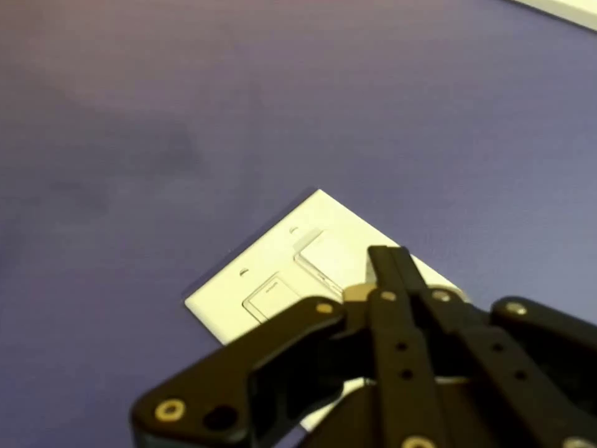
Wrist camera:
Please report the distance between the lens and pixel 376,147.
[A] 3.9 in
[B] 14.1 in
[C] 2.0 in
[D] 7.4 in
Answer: [B] 14.1 in
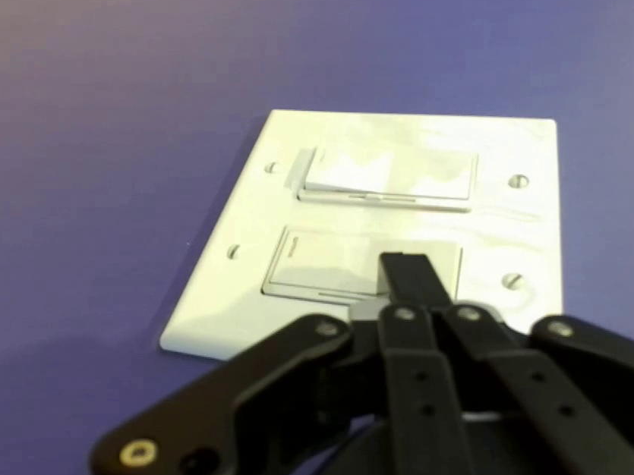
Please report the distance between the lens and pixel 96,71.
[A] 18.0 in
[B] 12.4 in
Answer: [B] 12.4 in
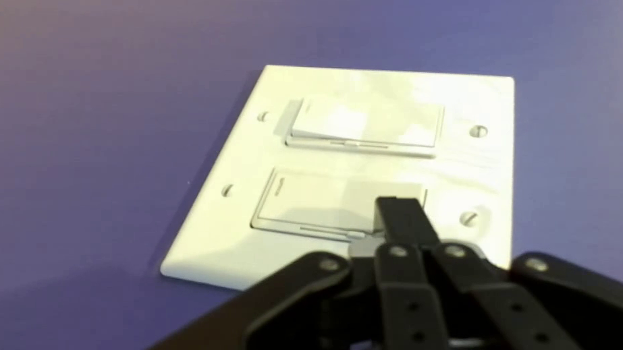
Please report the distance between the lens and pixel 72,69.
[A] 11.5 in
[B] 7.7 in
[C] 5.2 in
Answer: [A] 11.5 in
